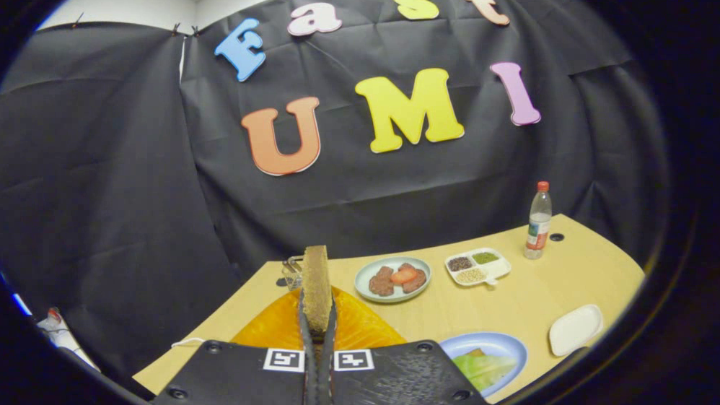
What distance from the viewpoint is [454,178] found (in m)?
0.819

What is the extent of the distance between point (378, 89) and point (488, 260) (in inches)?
29.71

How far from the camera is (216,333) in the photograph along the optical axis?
0.400 metres

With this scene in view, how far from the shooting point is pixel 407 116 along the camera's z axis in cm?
78.5

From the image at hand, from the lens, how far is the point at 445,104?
0.755 m

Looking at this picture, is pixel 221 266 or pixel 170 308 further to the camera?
pixel 221 266

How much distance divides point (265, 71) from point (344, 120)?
43.7 centimetres

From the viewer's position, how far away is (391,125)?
80.2cm

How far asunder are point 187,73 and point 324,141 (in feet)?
2.611

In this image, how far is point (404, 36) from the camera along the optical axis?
0.679m

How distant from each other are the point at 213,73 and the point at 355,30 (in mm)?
675

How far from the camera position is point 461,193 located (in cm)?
82.9

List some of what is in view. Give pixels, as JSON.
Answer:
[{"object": "bread slice", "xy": [316, 286]}]

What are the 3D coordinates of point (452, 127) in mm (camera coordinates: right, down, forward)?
(356, -309, 777)

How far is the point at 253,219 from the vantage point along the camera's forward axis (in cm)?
90.2

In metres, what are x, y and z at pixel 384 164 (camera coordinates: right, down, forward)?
(0.093, -0.158, 0.836)

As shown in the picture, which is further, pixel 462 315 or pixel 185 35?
pixel 185 35
